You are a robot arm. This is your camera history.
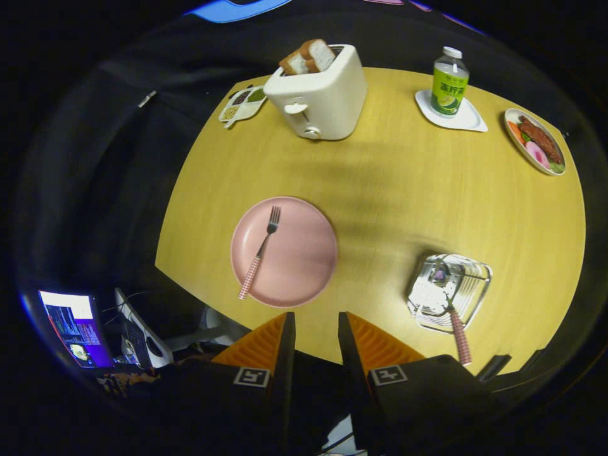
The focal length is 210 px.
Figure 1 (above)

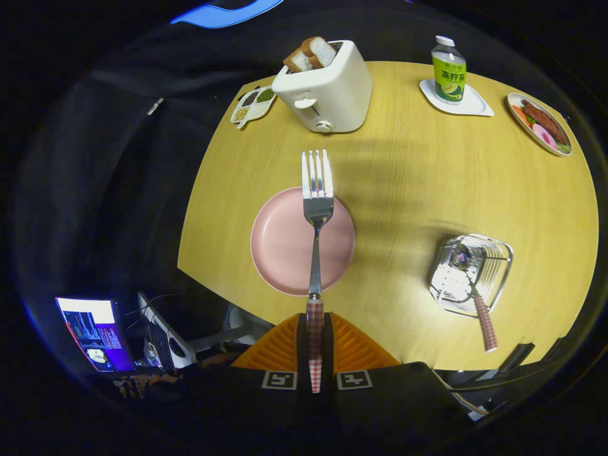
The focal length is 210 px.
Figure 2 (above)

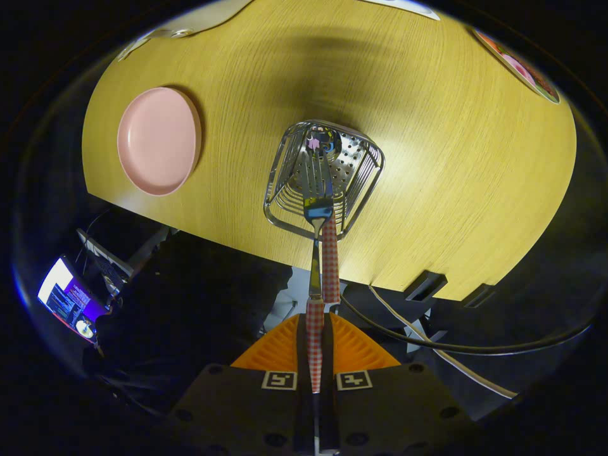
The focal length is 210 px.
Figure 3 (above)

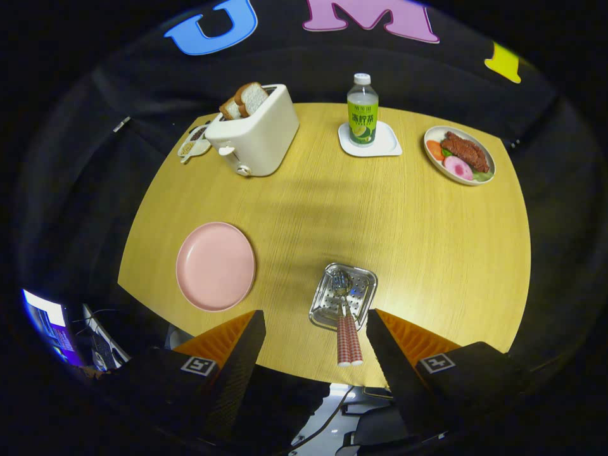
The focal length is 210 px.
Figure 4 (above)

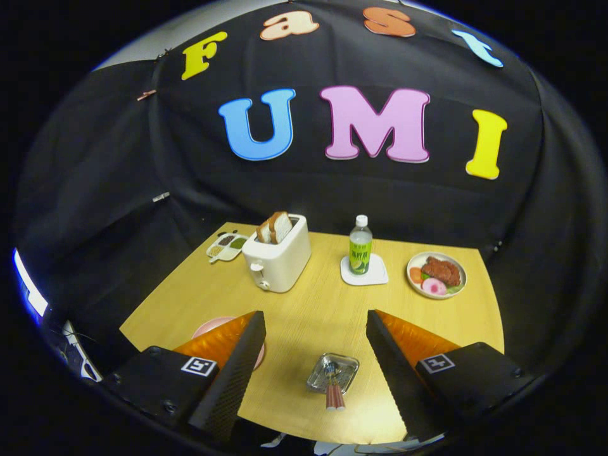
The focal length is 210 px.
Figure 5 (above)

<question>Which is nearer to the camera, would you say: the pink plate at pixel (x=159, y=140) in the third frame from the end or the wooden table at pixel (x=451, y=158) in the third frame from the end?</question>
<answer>the wooden table</answer>
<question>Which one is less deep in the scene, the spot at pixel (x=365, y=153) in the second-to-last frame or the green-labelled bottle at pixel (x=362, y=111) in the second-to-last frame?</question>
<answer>the green-labelled bottle at pixel (x=362, y=111) in the second-to-last frame</answer>
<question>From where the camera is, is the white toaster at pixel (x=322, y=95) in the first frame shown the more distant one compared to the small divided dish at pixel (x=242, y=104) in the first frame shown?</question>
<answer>no</answer>
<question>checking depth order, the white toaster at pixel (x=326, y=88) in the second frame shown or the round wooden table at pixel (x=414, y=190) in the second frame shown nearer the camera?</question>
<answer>the white toaster</answer>
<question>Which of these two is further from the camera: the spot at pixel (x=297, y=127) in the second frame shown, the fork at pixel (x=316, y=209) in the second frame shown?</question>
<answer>the spot at pixel (x=297, y=127) in the second frame shown</answer>
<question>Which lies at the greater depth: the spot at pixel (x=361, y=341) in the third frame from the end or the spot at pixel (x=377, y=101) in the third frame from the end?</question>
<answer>the spot at pixel (x=377, y=101) in the third frame from the end</answer>
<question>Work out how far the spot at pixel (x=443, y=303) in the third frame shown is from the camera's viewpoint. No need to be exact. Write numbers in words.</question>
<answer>sixty-eight centimetres</answer>
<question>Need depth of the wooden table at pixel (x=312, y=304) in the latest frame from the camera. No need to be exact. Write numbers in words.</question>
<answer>fifty-three centimetres</answer>
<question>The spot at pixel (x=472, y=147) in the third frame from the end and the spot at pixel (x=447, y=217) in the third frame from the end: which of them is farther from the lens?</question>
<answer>the spot at pixel (x=447, y=217) in the third frame from the end</answer>
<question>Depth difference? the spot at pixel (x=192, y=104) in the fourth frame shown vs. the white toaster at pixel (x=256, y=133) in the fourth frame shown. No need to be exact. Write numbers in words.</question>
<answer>twenty-nine centimetres</answer>
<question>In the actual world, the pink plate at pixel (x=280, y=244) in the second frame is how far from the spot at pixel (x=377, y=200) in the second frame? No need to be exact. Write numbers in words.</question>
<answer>twenty centimetres</answer>
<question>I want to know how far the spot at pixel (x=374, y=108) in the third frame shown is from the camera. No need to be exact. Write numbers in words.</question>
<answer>eighteen centimetres</answer>
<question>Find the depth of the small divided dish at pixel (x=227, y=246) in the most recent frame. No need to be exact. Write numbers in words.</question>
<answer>eighty-three centimetres</answer>
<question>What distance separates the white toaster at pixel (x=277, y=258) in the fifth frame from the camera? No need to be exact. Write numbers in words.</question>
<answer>fifty-one centimetres</answer>
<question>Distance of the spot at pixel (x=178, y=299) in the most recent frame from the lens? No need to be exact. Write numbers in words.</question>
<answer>fifty-seven centimetres</answer>
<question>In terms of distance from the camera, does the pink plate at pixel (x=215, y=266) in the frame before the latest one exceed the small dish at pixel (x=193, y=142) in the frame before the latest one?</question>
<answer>no</answer>
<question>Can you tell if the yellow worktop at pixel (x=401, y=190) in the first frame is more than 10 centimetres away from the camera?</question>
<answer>yes</answer>
